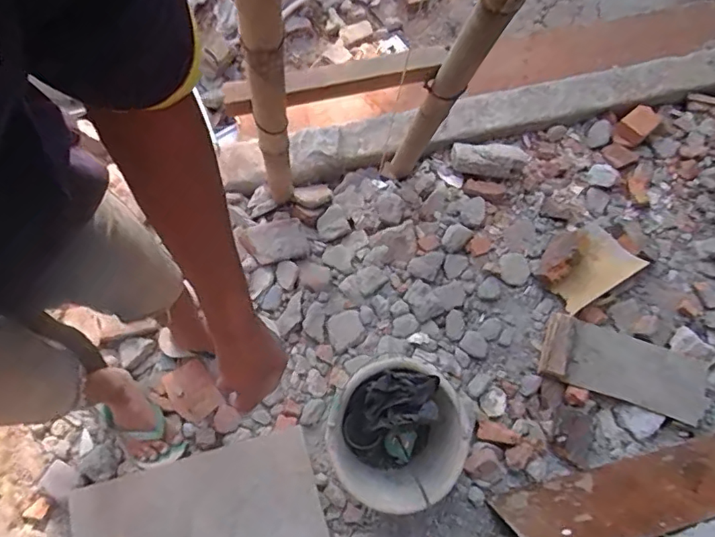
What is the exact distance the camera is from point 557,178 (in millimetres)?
1433

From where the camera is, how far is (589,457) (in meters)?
1.148

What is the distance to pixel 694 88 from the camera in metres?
1.462

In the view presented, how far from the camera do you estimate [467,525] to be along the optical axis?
1.076 m

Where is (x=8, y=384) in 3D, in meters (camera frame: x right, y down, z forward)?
(-0.464, 0.155, 0.695)

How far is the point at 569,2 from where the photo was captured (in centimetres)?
184.1

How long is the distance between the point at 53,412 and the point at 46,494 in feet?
1.665

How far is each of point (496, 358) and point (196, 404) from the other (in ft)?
2.313

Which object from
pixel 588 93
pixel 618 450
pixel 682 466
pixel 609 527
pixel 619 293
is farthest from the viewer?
pixel 588 93

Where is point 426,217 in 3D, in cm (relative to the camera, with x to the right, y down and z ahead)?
(18.2, -13.3, 137.7)

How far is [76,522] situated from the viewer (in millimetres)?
1059

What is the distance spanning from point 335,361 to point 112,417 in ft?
1.607

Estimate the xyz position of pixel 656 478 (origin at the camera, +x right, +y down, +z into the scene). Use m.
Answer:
(0.579, 0.407, 1.005)

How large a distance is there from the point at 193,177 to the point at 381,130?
1.017 meters

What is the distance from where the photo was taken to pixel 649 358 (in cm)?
121.1

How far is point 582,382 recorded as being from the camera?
3.947 ft

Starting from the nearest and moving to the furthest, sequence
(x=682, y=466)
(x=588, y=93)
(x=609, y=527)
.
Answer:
1. (x=609, y=527)
2. (x=682, y=466)
3. (x=588, y=93)

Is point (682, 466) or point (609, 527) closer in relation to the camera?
point (609, 527)

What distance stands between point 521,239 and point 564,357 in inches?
12.86

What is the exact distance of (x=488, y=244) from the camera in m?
1.337

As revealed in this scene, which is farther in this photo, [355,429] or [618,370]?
[618,370]

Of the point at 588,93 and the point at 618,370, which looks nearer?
the point at 618,370

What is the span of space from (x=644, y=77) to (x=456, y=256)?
742 millimetres
